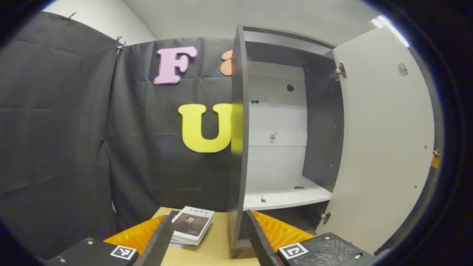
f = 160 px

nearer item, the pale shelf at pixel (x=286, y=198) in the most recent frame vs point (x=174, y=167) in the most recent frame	the pale shelf at pixel (x=286, y=198) in the most recent frame
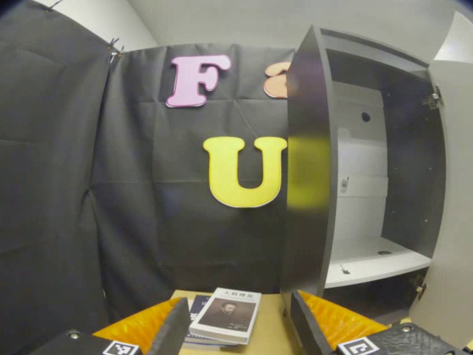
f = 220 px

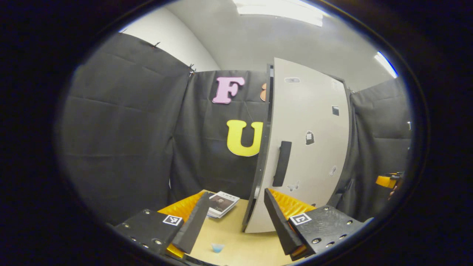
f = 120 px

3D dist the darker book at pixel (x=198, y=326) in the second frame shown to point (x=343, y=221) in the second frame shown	0.600 m
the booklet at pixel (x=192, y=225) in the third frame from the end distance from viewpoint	0.573 m
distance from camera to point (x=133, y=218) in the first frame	0.762 m
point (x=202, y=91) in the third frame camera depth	1.100 m
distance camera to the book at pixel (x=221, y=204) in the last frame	0.617 m
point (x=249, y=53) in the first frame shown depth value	0.589 m
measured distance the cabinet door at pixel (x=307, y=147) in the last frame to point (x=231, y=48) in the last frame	2.684 m
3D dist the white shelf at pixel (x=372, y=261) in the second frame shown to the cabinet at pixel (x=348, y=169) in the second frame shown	0.363 m
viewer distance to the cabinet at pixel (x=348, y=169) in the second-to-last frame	0.680 m
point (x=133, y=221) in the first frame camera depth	0.762 m
